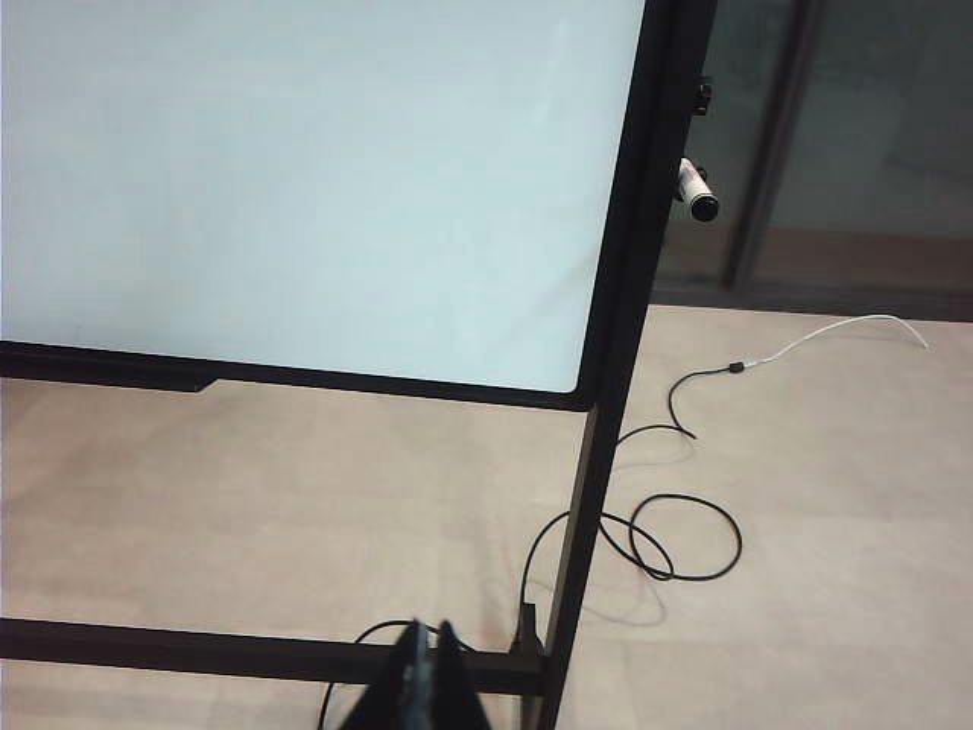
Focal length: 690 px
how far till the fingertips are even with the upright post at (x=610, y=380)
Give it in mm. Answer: 362 mm
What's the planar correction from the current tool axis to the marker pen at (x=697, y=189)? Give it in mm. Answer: right by 118 mm, down by 42 mm
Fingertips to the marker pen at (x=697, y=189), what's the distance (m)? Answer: 0.356 m
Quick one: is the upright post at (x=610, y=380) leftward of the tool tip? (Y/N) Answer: N
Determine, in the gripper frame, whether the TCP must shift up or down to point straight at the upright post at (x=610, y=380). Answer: down
